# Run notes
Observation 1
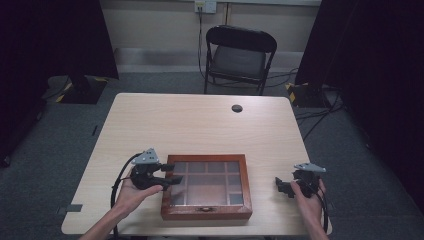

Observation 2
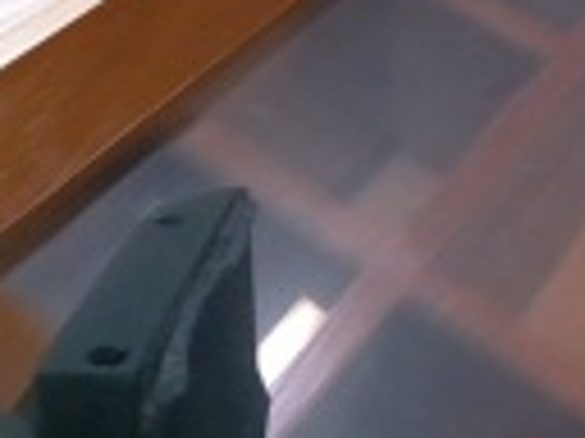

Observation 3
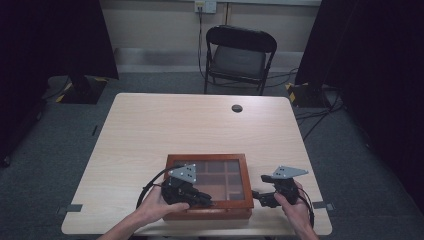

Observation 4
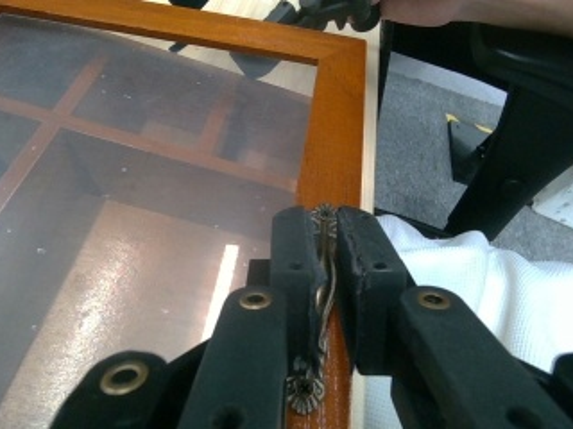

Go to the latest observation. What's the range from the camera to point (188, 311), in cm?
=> 13.7 cm
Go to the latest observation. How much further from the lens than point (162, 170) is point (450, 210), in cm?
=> 120.8 cm
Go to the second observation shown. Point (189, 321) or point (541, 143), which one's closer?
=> point (189, 321)
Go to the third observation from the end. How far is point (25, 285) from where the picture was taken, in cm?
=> 13.8 cm
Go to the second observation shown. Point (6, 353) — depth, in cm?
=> 12.5 cm
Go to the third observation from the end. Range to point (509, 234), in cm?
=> 16.4 cm
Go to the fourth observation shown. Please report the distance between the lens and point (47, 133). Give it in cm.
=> 17.5 cm
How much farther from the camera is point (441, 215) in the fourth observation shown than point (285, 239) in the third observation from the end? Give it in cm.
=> 120.0 cm
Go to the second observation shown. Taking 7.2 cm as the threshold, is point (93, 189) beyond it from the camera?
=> yes
